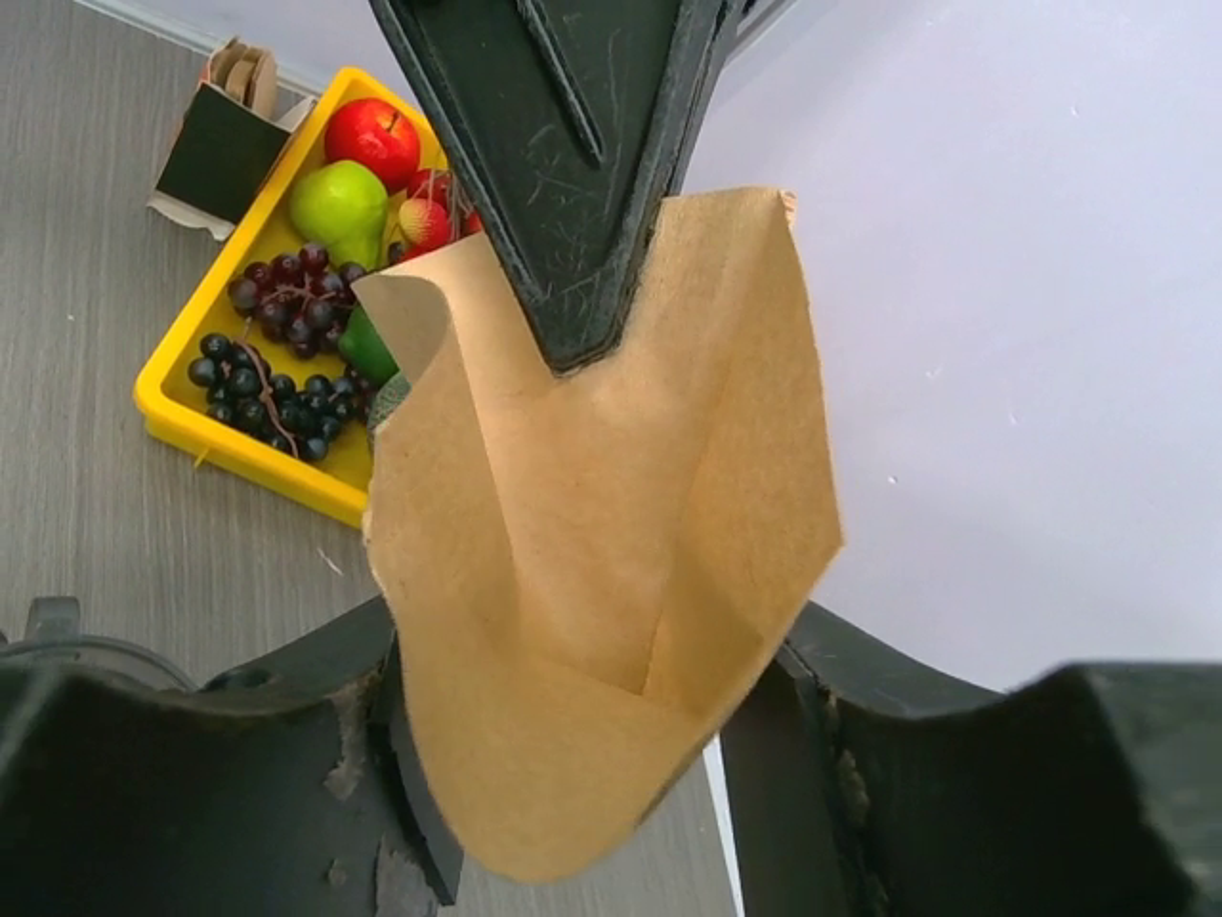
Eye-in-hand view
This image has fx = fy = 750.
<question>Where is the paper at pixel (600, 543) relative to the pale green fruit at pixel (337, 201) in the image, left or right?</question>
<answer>Right</answer>
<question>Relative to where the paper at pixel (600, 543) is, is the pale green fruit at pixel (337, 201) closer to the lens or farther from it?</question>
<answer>Farther</answer>
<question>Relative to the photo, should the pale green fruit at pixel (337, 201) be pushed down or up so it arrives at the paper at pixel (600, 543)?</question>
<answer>Down</answer>
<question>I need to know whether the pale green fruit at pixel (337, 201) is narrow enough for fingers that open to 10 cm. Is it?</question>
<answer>Yes</answer>
